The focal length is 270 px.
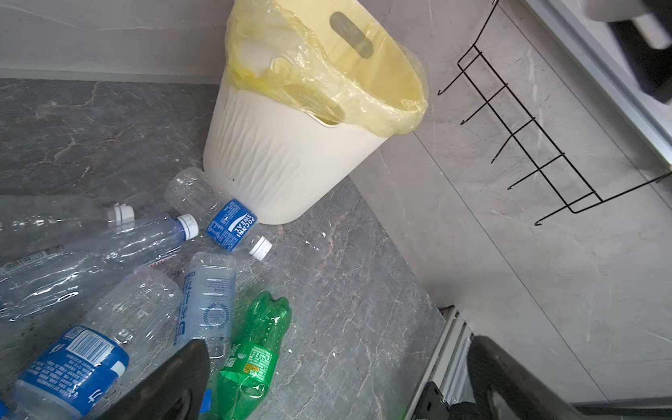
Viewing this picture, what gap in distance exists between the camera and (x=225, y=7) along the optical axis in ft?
1.622

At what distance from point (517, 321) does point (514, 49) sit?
1.743 ft

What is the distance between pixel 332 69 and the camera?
0.247 meters

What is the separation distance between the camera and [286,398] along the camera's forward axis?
0.373 m

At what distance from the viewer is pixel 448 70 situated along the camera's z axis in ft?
1.777

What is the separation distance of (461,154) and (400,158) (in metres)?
0.143

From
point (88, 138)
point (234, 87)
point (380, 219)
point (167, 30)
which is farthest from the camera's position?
point (380, 219)

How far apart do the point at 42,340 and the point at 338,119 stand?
36.3 cm

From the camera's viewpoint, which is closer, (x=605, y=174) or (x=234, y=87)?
(x=234, y=87)

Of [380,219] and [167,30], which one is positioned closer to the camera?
[167,30]

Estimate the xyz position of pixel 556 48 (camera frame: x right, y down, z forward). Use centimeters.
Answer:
(36.8, -25.1, 43.3)

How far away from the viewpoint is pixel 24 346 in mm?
267

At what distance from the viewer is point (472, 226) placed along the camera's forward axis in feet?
1.985

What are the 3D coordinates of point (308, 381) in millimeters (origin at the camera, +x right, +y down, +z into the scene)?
(-40, 234, 399)

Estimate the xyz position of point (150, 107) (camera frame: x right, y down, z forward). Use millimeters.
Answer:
(-318, -166, 463)

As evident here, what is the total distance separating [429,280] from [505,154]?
0.349 meters

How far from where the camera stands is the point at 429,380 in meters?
0.531

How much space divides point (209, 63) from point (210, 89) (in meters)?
0.053

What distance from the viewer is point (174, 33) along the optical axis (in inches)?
18.80

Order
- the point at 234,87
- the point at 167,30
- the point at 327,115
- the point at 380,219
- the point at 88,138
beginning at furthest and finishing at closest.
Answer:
the point at 380,219, the point at 167,30, the point at 88,138, the point at 234,87, the point at 327,115

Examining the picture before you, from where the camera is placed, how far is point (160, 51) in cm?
48.6

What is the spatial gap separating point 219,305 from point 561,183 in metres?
0.591

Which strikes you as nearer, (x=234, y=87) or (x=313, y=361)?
(x=234, y=87)
